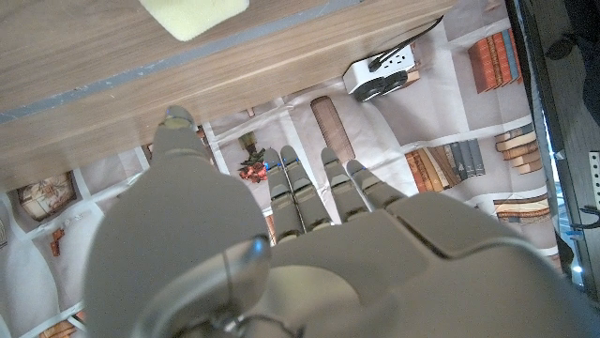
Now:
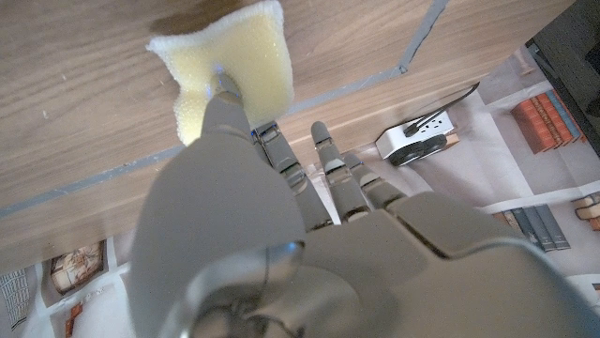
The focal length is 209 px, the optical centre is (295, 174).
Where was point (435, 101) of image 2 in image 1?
[401, 34]
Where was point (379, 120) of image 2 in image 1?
[346, 52]
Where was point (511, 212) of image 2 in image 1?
[449, 146]
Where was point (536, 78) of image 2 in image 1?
[498, 15]
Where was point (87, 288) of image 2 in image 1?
[64, 215]
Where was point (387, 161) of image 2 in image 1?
[352, 96]
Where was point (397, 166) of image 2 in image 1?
[360, 102]
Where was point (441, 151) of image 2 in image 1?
[401, 88]
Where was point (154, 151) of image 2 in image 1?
[105, 75]
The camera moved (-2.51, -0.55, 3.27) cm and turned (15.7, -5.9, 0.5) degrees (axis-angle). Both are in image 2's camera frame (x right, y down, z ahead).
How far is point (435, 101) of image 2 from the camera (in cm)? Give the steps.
Match in image 1: (401, 34)
Lens distortion: small, but non-square pixels can throw off triangulation
Depth by eye ≈ 39.9 cm
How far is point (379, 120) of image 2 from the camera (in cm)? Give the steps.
Match in image 1: (346, 52)
Lens distortion: small, but non-square pixels can throw off triangulation
Depth by eye ≈ 39.0 cm
